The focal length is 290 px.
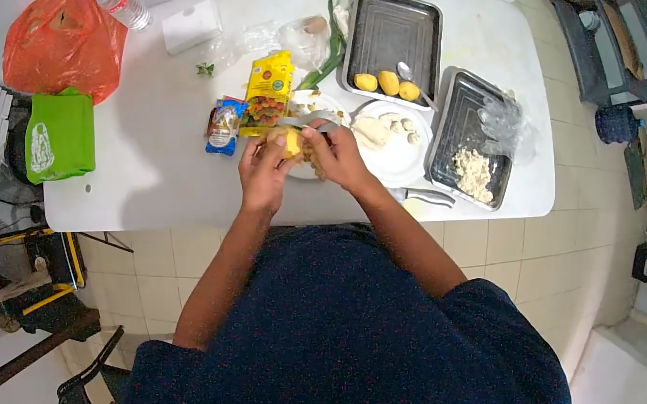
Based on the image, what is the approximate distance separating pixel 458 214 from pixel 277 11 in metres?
0.743

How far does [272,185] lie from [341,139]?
0.453 feet

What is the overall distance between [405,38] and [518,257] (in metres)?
1.455

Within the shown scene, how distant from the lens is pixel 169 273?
4.765ft

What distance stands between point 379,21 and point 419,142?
366 mm

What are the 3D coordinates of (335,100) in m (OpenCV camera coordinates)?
(0.036, -0.258, 0.713)

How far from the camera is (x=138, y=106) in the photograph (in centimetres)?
72.1

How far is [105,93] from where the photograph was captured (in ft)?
2.204

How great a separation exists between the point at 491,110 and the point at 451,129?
0.154 m

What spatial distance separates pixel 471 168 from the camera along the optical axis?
2.325 ft

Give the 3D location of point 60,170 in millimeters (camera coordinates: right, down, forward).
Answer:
(-775, -112, 610)

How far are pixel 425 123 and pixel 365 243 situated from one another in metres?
0.437

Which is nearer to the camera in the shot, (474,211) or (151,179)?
(474,211)

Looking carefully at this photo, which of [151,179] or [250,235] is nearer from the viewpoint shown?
[250,235]

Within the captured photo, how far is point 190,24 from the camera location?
644 mm

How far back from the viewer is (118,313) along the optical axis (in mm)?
1448

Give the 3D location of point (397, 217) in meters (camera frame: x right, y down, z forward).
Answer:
(0.113, 0.023, 0.440)

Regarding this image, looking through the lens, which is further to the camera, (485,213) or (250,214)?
(485,213)

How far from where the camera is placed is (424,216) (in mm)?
730

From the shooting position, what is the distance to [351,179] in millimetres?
449

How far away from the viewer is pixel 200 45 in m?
0.695
